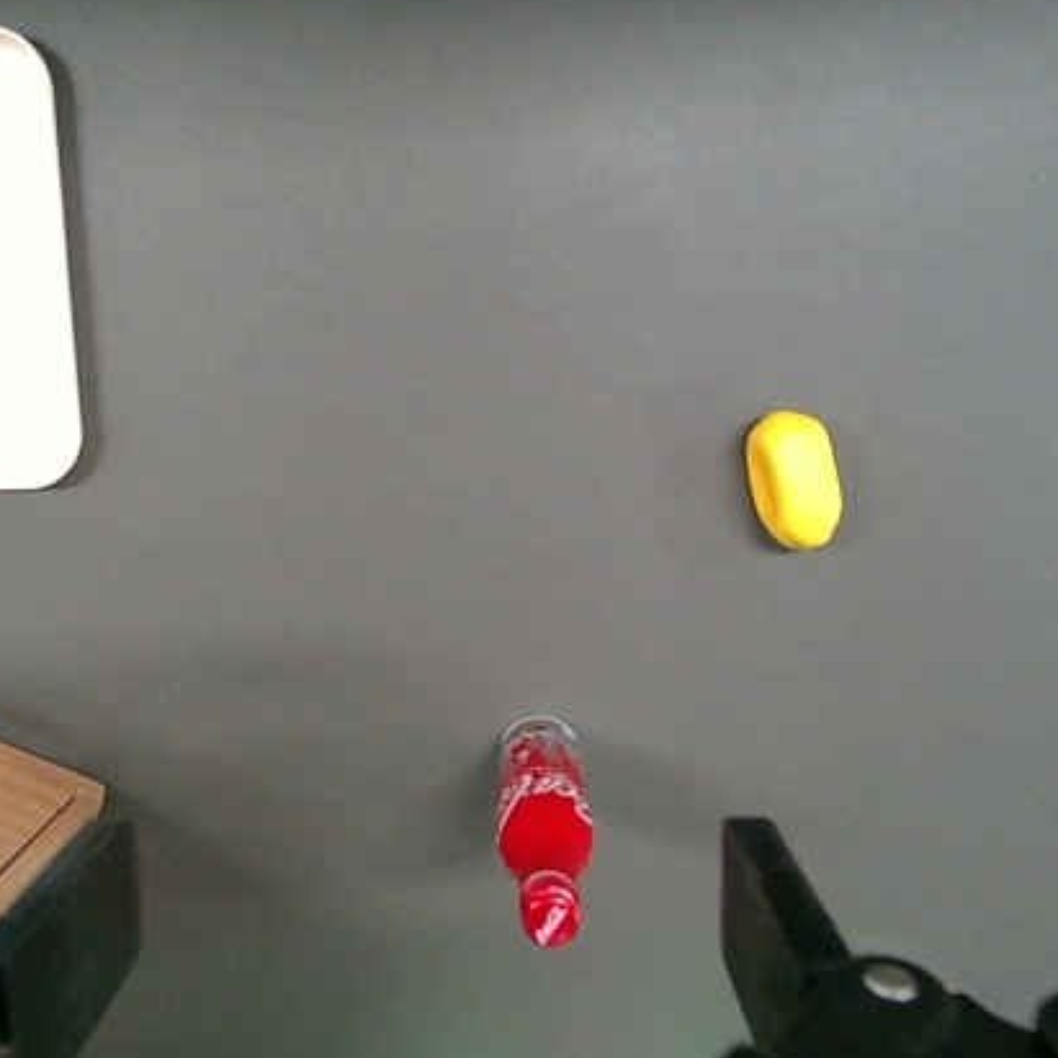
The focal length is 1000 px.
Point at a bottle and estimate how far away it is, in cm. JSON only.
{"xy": [547, 830], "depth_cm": 49.2}
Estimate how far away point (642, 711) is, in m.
0.630
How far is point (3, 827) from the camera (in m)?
0.552
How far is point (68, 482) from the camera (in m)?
0.608
